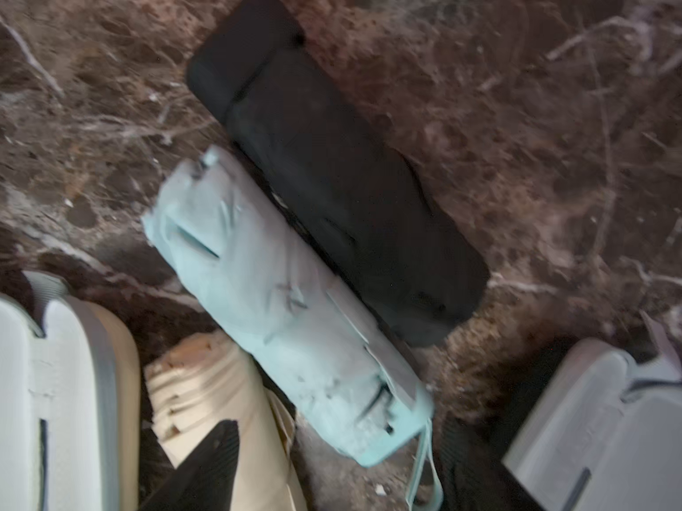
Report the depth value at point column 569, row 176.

17.6 cm.

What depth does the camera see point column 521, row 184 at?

17.4 cm.

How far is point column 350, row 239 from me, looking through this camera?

13.7 cm.

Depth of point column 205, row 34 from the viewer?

15.7 cm.

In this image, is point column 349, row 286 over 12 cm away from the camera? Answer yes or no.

Yes.

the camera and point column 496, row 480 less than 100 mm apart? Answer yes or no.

Yes.

